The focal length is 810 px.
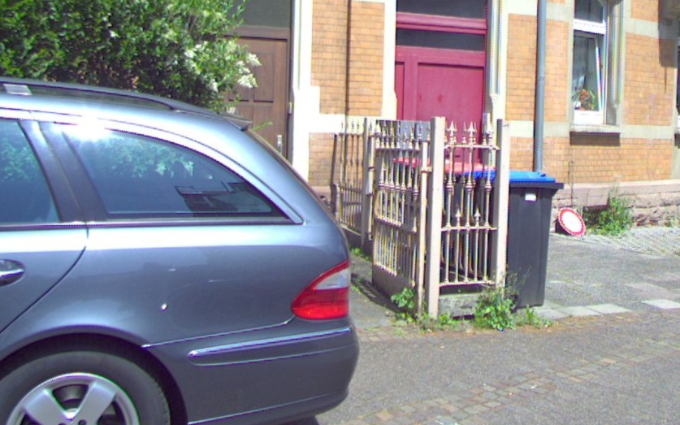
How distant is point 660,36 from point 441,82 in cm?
425

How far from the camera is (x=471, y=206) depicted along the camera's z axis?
233 inches

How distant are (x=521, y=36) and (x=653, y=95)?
323cm

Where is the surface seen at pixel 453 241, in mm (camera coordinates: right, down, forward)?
(912, 216, 6455)

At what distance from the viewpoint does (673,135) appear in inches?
483

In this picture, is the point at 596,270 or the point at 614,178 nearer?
the point at 596,270

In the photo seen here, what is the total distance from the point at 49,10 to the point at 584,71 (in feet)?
29.0

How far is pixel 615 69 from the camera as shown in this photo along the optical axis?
1138 cm

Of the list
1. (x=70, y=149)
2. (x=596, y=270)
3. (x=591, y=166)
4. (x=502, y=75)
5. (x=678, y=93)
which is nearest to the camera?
(x=70, y=149)

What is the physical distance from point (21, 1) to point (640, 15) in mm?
9522

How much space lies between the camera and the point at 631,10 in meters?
11.3

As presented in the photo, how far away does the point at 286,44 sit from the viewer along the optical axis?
9220 mm

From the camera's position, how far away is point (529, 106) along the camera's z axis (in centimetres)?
1001

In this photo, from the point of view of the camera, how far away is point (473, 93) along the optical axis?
9993 mm

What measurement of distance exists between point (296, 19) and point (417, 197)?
3.92m

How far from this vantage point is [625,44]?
1137 centimetres

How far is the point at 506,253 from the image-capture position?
19.8 ft

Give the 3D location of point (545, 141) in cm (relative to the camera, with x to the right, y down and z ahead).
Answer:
(270, -89, 1043)

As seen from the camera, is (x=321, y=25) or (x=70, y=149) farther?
(x=321, y=25)

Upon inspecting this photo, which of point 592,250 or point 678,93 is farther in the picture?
point 678,93

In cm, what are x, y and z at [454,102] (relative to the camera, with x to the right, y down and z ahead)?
(143, -132, 993)

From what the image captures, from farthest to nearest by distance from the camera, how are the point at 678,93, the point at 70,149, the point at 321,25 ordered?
the point at 678,93, the point at 321,25, the point at 70,149

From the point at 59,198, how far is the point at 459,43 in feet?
27.7
